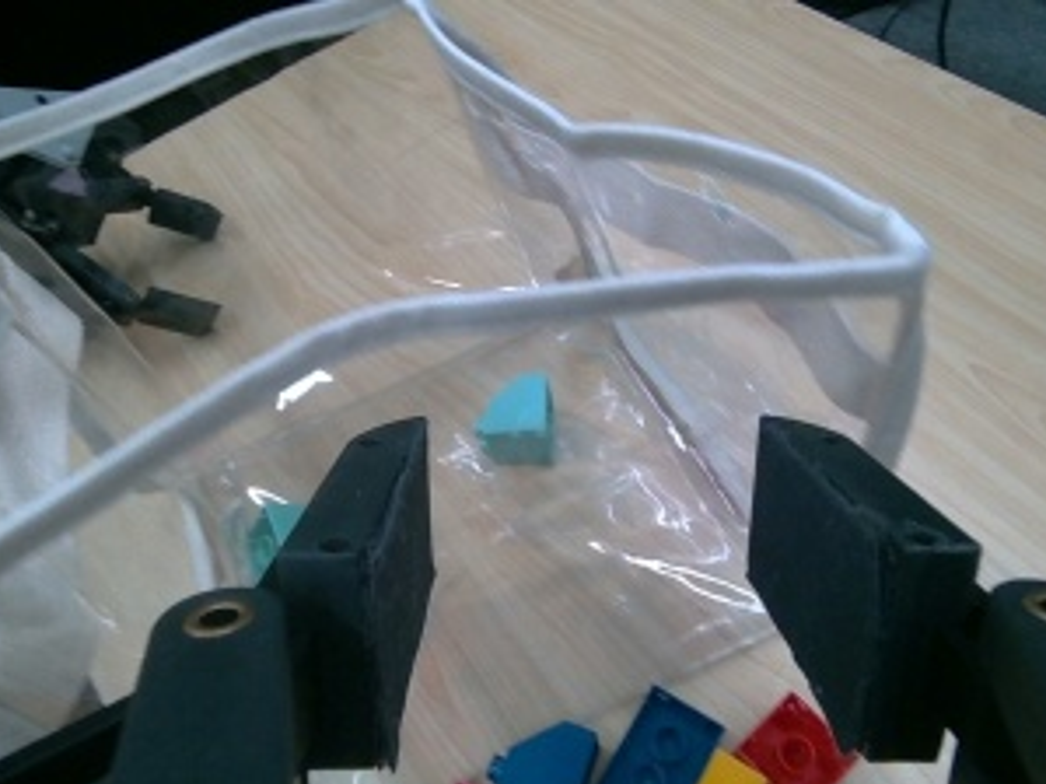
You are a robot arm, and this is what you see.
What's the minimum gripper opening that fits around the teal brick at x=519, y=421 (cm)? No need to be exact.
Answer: 4 cm.
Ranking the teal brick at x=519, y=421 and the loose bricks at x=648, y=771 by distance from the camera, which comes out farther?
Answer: The teal brick.
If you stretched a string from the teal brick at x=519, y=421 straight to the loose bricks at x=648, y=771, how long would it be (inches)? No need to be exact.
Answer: 6 in.
